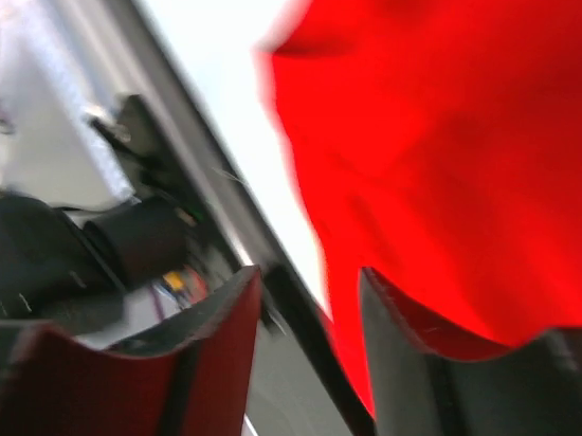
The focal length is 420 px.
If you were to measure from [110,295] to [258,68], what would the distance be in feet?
0.489

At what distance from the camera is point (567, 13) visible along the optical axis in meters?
0.121

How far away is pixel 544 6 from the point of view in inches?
4.88

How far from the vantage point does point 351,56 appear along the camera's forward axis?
0.571 feet

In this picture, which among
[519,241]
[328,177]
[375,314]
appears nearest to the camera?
[375,314]

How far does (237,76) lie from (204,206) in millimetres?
91

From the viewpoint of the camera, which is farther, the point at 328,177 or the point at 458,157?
the point at 328,177

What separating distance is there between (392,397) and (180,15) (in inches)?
9.60

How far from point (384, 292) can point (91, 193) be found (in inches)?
15.73

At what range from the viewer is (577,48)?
123 millimetres

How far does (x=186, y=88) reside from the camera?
10.74 inches

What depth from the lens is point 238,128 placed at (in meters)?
0.254

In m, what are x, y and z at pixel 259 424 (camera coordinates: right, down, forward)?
(-0.029, 0.188, 0.391)

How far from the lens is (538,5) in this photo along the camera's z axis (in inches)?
4.92

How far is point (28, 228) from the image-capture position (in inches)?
8.69

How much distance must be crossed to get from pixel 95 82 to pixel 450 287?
1.007 ft

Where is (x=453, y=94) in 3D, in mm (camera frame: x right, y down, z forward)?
(61, -47, 155)

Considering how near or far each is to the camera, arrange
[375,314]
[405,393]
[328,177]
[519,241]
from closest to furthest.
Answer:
[405,393] < [375,314] < [519,241] < [328,177]

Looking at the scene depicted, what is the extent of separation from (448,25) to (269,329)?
0.230 m

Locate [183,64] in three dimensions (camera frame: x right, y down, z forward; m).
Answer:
(-0.068, -0.098, 0.266)

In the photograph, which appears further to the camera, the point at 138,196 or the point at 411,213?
the point at 138,196

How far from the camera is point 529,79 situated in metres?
0.136

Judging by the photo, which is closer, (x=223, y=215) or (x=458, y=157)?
(x=458, y=157)
